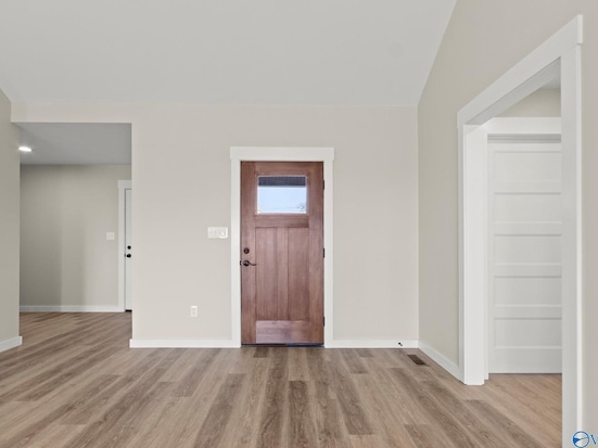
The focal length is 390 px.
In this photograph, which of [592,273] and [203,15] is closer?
[592,273]

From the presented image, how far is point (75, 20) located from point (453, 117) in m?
3.37

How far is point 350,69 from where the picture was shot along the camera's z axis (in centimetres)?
384

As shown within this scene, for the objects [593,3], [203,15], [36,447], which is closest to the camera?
[593,3]

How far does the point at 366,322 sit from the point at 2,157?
13.9 feet

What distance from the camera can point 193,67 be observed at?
3.80 metres

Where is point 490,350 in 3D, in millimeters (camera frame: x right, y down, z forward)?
(1642, 1093, 3397)

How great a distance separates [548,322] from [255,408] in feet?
8.52

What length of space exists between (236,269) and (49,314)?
382cm

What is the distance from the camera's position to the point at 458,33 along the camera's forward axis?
3.22 m

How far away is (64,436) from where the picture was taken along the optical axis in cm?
223

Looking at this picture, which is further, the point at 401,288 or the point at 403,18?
the point at 401,288

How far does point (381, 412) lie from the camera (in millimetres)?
2576

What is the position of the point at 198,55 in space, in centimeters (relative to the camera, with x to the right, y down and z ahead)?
(-96, -160, 369)

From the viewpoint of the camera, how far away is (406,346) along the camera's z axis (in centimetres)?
419

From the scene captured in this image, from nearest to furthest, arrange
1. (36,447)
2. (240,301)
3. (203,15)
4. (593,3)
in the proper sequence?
1. (593,3)
2. (36,447)
3. (203,15)
4. (240,301)

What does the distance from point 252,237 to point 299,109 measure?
1.48 meters

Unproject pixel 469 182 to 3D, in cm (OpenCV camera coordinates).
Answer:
(135, -33, 313)

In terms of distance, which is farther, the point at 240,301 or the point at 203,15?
the point at 240,301

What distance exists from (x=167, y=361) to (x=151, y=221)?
1.46 metres

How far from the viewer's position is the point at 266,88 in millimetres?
4029

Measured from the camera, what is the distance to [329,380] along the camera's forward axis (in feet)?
10.4

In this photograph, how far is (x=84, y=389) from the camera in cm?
292
